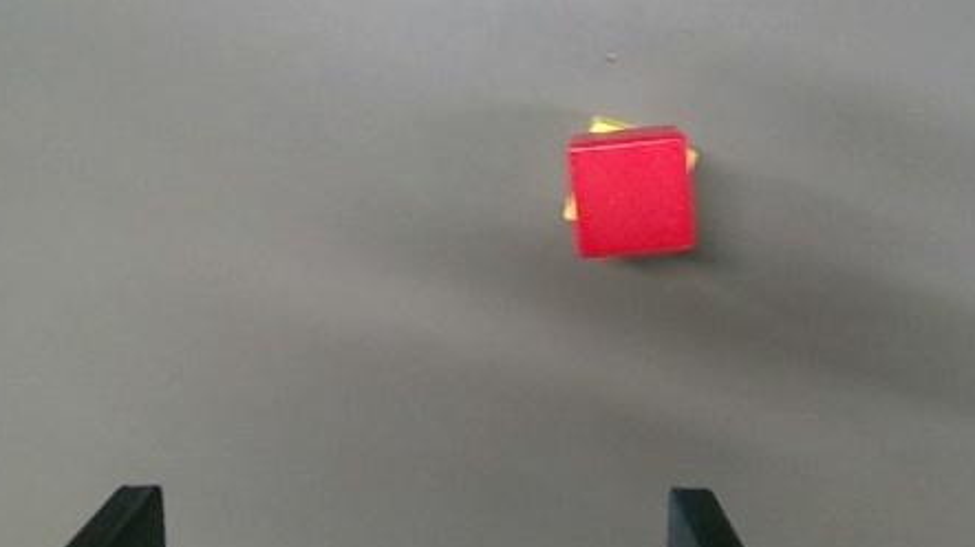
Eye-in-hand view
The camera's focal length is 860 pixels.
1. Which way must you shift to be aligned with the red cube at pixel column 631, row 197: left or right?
right
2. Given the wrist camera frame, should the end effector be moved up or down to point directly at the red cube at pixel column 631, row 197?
up
